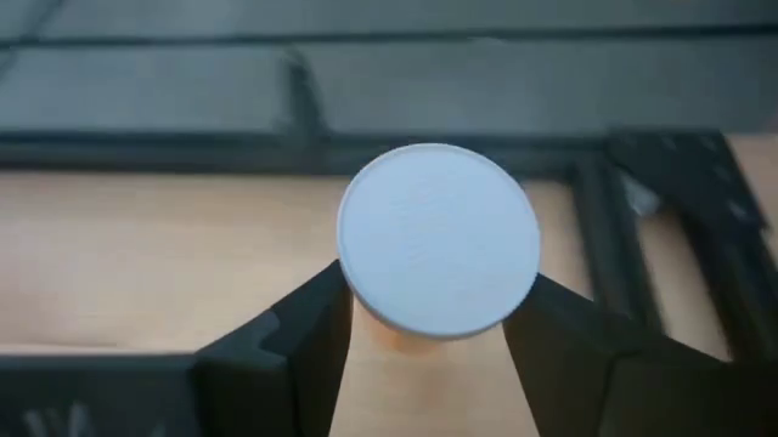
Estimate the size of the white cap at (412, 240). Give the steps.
True size ~ 4.3 cm
Edges: (337, 240), (540, 240)
Apparent size = 540 - 337 = 203 px
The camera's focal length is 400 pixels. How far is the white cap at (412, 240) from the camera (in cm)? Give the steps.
Depth = focal length * true size / apparent size = 400 * 4.3 / 203 = 8.5 cm
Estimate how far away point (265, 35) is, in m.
1.493
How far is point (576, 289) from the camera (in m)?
0.190
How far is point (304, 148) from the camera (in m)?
0.211
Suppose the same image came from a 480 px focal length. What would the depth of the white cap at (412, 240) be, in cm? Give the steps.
Depth = focal length * true size / apparent size = 480 * 4.3 / 203 = 10.2 cm
